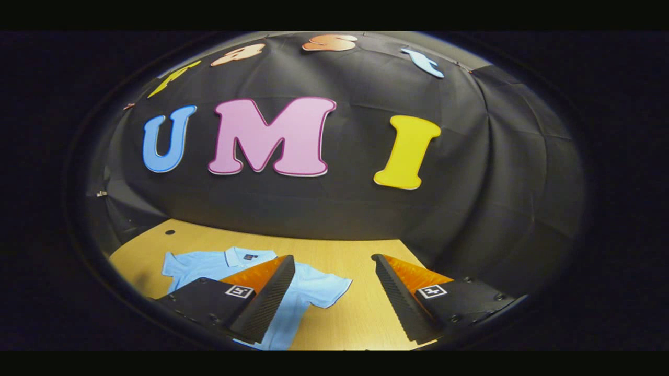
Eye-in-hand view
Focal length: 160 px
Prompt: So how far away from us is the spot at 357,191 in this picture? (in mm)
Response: 505

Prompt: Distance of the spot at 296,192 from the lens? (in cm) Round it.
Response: 49

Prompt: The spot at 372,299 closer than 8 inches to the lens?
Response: no

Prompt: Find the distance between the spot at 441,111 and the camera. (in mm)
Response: 352

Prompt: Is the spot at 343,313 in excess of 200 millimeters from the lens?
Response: yes

